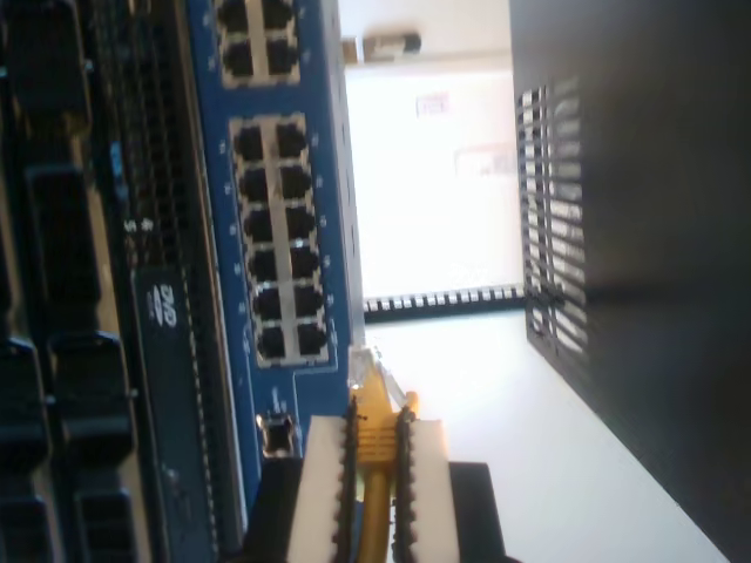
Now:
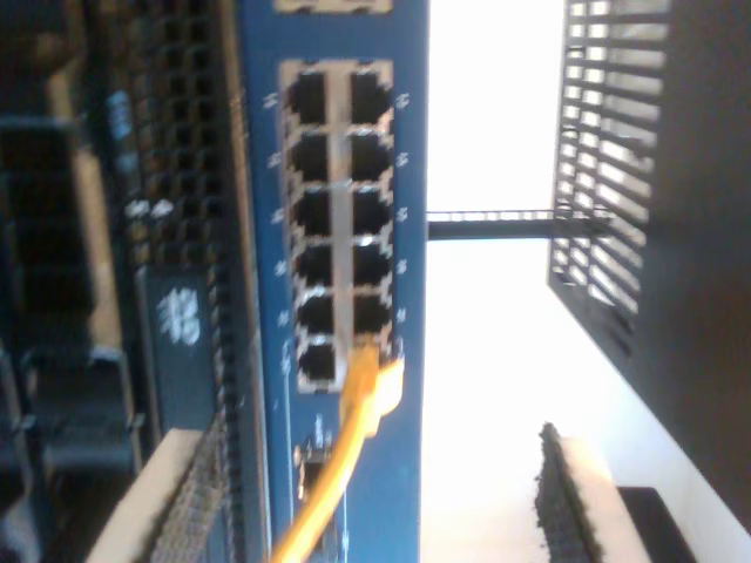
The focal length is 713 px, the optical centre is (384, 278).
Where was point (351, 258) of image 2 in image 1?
[289, 258]
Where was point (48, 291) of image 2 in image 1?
[66, 290]
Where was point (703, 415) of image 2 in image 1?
[640, 424]
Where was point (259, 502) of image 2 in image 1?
[230, 457]
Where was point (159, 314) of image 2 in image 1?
[146, 305]
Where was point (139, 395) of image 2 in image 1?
[133, 375]
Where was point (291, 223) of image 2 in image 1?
[242, 234]
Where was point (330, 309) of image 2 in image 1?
[277, 299]
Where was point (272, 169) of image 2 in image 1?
[227, 195]
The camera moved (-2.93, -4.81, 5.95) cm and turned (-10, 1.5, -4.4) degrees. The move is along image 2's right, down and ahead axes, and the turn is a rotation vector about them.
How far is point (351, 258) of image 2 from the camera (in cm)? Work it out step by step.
In image 1: (289, 258)
Lens distortion: small
Without the rotation = (289, 258) rotated by (10, -1.5, 4.4) degrees = (274, 123)
Disparity in y = 123 - 258 = -135 px
Pixels from centre = 123 - 278 = -155 px
Depth = (focal length * move down - pixels from centre * move ahead) / disparity = (713 * (-4.81) - (-155) * 5.95) / (-135) = (-3429.53 - (-922.25)) / (-135) = -2507.28 / (-135) = 18.6 cm
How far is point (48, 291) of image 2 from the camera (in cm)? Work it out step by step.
In image 1: (66, 290)
Lens distortion: small
Without the rotation = (66, 290) rotated by (10, -1.5, 4.4) degrees = (43, 138)
Disparity in y = 138 - 291 = -153 px
Pixels from centre = 138 - 278 = -140 px
Depth = (focal length * move down - pixels from centre * move ahead) / disparity = (713 * (-4.81) - (-140) * 5.95) / (-153) = (-3429.53 - (-833)) / (-153) = -2596.53 / (-153) = 17.0 cm
